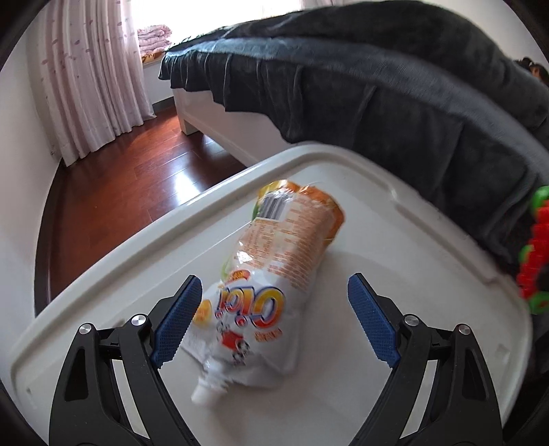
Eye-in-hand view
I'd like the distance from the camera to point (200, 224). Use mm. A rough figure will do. 189 mm.
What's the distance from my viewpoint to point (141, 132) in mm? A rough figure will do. 1151 mm.
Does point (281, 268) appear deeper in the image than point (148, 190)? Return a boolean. False
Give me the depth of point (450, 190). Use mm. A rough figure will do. 188 mm.
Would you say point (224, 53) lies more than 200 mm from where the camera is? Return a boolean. True
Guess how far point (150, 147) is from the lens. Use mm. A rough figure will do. 1003 mm.
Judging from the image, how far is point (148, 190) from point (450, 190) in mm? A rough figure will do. 955 mm.
